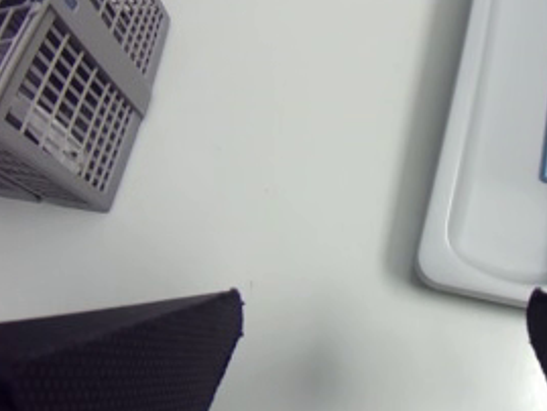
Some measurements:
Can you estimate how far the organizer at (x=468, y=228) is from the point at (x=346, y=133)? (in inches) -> 3.4 in
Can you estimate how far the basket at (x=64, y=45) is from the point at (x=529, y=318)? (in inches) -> 8.7 in
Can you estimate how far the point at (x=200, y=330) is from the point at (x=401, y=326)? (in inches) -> 6.0 in
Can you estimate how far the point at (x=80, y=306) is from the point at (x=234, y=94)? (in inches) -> 6.3 in
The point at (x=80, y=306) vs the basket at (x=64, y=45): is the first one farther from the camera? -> yes
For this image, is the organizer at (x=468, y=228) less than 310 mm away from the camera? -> yes
